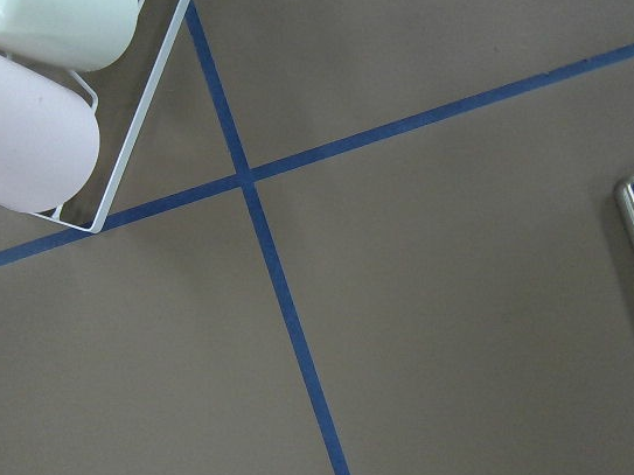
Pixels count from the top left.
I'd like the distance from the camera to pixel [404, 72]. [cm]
39.7 cm
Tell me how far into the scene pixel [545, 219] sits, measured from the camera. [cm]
38.6 cm
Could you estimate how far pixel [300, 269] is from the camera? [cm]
38.4 cm
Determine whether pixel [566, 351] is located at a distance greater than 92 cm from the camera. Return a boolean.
false
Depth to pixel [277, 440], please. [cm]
37.2 cm
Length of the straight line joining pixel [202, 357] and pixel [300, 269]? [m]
0.092 m
